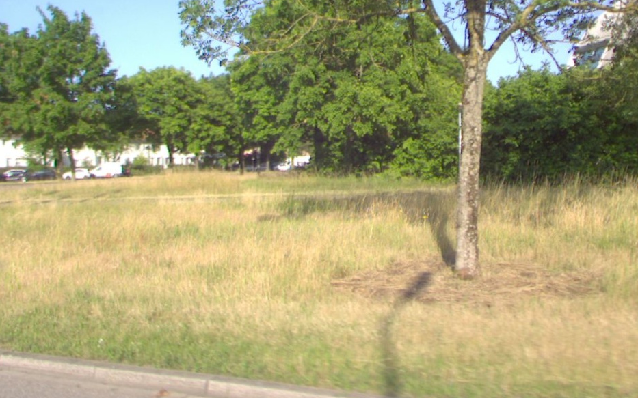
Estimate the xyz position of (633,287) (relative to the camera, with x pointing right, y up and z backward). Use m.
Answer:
(3.75, -1.01, -7.98)

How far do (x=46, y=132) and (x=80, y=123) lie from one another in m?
2.04

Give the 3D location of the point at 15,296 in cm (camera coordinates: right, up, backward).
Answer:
(-361, -111, -812)

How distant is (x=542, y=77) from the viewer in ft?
91.4

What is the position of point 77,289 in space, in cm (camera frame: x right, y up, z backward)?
(-290, -105, -821)

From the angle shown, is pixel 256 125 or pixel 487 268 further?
pixel 256 125

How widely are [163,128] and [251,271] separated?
46856 mm

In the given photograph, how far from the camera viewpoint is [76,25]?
43.1 metres

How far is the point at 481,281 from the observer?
354 inches

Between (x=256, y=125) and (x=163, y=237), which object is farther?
(x=256, y=125)

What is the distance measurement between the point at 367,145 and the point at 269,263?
28.1 meters

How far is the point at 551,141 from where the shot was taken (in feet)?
88.7

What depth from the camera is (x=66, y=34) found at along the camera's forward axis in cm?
4328

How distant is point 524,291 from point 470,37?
3.20 meters

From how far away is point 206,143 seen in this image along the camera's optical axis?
53354 millimetres

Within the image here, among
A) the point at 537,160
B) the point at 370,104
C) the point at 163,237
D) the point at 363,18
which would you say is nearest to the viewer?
the point at 363,18

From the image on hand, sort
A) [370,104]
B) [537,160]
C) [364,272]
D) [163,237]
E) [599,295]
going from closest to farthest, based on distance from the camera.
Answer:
1. [599,295]
2. [364,272]
3. [163,237]
4. [537,160]
5. [370,104]

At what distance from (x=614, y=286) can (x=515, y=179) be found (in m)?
20.5

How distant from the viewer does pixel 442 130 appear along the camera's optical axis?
3230cm

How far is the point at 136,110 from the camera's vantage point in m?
51.6

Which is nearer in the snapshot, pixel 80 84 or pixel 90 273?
pixel 90 273

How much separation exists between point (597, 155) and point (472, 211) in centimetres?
1990

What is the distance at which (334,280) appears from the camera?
31.8ft
